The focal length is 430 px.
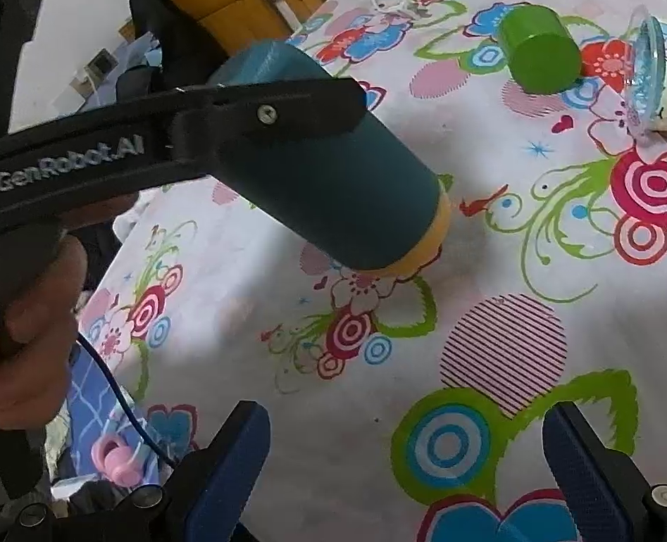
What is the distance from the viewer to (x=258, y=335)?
0.887ft

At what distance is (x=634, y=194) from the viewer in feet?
0.598

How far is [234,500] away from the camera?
91 mm

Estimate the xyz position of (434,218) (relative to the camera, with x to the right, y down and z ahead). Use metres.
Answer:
(0.045, -0.024, 0.189)

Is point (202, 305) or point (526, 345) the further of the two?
point (202, 305)

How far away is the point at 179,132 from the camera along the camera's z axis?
0.083 metres

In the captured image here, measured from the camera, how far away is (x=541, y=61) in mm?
229

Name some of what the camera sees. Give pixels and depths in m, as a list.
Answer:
- flowered tablecloth (550,306): 0.181 m

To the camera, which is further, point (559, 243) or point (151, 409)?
point (151, 409)

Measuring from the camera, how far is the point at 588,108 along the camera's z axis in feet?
0.741

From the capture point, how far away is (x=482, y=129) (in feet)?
0.859

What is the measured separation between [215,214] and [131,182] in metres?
0.300

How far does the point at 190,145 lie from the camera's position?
8.4cm

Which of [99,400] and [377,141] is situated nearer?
[377,141]

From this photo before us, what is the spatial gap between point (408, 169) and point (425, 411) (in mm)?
108

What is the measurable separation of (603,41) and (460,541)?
343 millimetres

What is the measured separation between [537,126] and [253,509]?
28.2 cm

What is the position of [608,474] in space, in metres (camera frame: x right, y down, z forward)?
(0.056, 0.043, 0.070)
